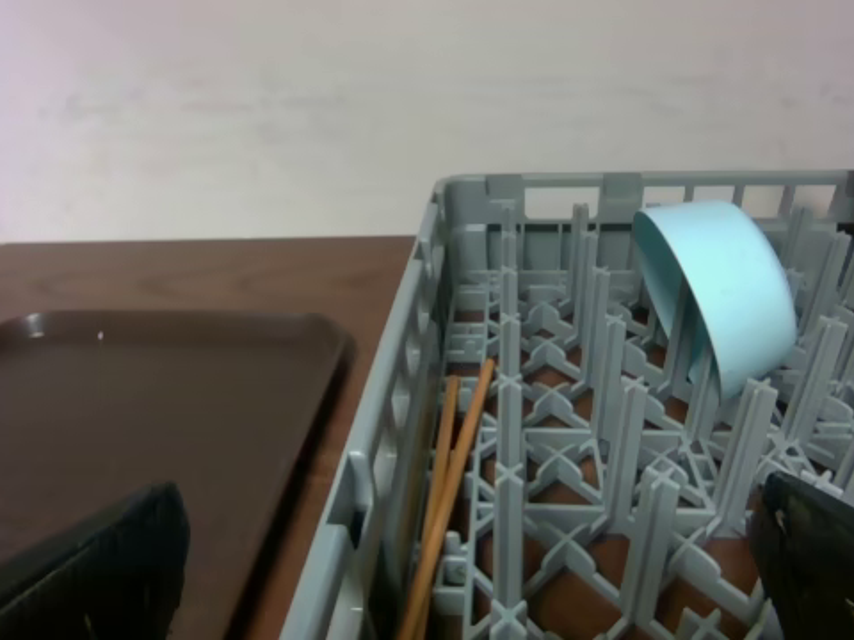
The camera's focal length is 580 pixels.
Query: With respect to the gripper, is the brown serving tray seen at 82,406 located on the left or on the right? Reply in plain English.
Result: To grasp the brown serving tray seen at 82,406, the jaws have to slide left.
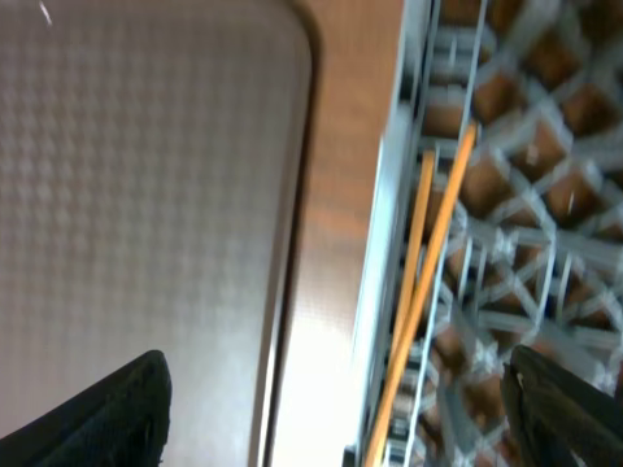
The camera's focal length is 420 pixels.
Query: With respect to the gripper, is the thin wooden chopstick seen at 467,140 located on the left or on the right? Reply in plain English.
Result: To grasp the thin wooden chopstick seen at 467,140, the jaws have to slide right.
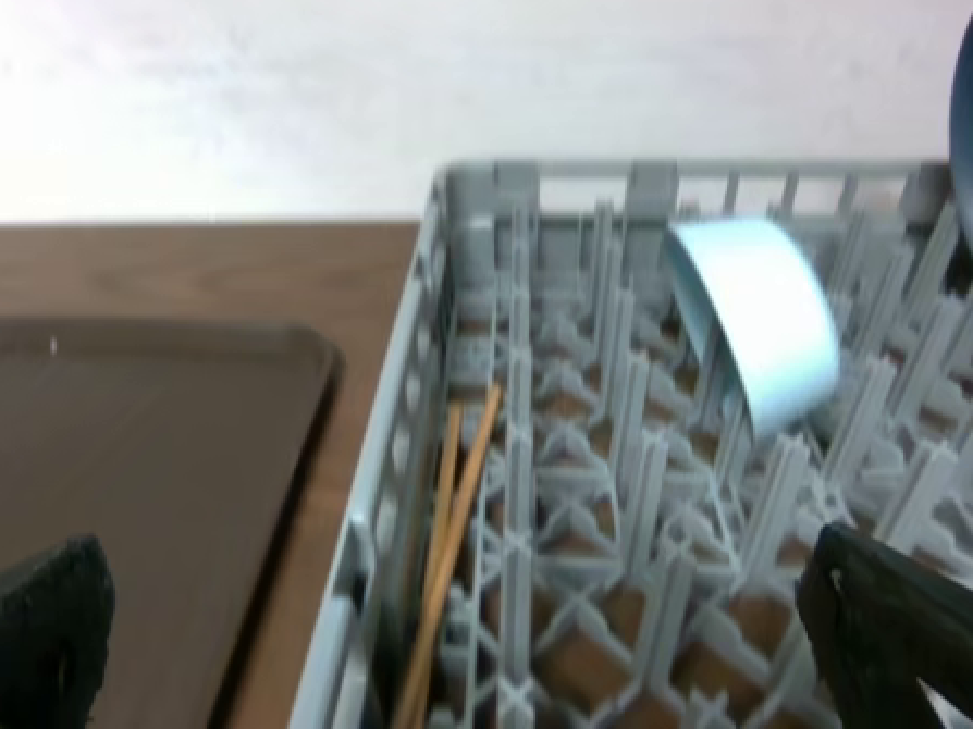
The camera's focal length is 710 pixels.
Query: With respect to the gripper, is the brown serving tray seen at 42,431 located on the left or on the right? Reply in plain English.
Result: To grasp the brown serving tray seen at 42,431, the jaws have to slide left.
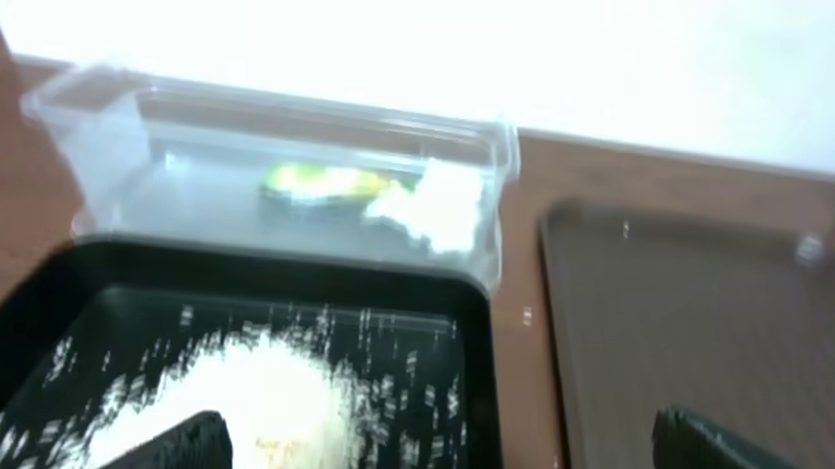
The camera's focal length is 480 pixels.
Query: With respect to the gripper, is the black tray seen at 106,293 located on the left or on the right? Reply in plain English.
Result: To grasp the black tray seen at 106,293, the jaws have to slide left.
